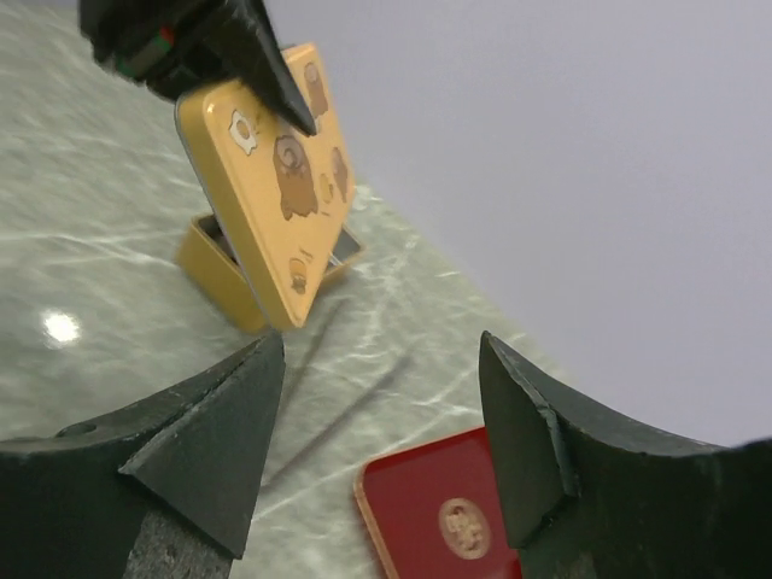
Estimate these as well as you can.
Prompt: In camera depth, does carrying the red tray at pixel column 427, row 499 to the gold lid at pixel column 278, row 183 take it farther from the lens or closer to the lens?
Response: closer

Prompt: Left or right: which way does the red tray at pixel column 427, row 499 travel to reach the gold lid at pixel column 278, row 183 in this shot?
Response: left

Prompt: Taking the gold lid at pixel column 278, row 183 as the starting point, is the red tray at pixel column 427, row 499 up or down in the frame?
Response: down

